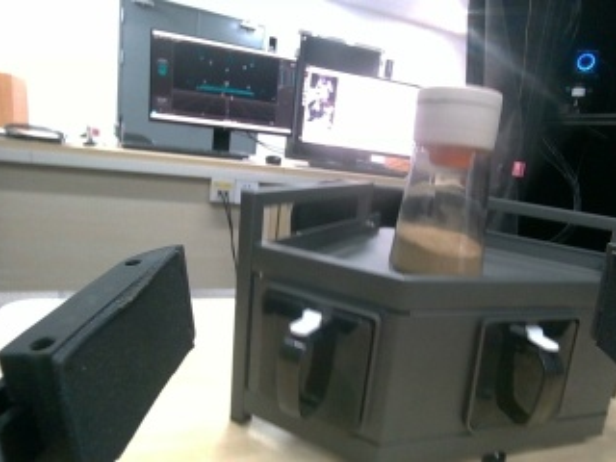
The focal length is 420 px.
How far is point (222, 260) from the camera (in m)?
1.62
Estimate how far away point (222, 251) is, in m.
1.61
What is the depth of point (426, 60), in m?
3.84
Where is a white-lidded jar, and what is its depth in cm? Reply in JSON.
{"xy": [441, 212], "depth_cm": 27.6}
